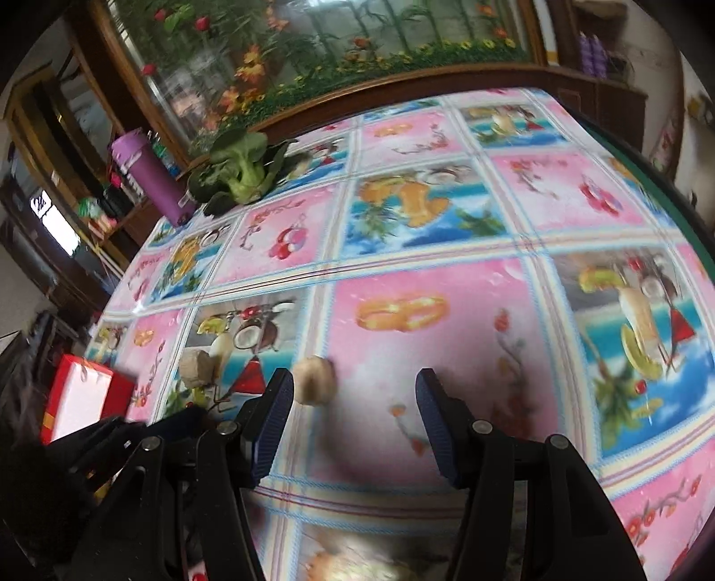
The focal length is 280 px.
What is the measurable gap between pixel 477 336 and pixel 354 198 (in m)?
0.18

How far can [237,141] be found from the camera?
0.29 m

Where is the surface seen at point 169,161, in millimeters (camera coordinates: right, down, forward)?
(-957, -731, 1047)

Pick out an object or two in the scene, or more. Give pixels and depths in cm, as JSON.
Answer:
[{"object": "pale round fruit", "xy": [315, 380], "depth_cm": 14.0}]

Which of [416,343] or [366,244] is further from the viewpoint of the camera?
[366,244]

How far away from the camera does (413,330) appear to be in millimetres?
147

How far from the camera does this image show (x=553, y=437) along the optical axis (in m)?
0.06

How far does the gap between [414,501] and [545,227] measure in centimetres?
18.6

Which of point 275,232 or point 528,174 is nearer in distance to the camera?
point 528,174

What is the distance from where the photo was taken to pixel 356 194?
0.25 metres

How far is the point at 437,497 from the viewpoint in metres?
0.09

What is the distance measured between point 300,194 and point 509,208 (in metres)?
0.22

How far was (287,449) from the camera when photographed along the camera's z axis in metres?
0.13

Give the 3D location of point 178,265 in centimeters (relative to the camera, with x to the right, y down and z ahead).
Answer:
(-23.8, -5.0, 31.5)

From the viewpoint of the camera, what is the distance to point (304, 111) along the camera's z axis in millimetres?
922

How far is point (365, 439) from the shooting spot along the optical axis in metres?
0.12

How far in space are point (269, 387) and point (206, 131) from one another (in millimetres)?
1446

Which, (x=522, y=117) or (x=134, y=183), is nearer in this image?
(x=522, y=117)
